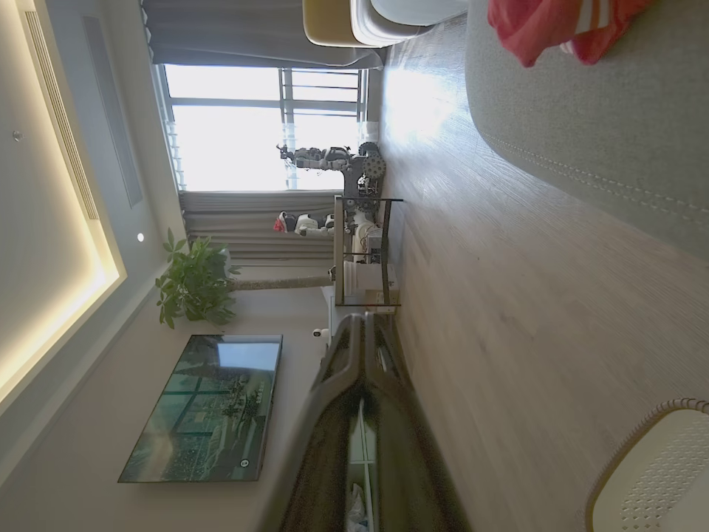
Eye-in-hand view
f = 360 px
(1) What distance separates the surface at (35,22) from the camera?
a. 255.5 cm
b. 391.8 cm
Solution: a
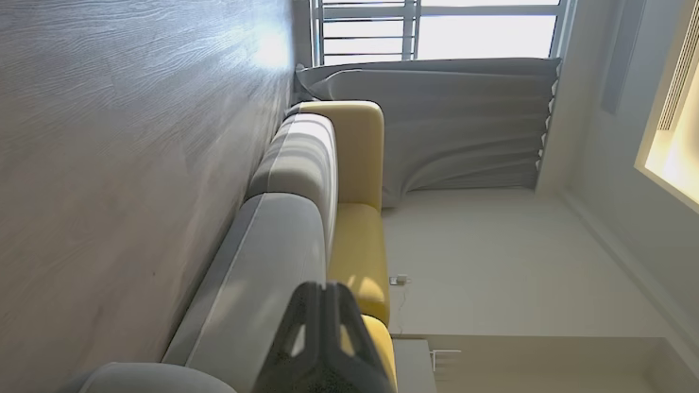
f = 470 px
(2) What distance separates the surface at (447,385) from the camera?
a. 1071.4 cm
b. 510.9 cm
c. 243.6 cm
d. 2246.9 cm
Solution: c
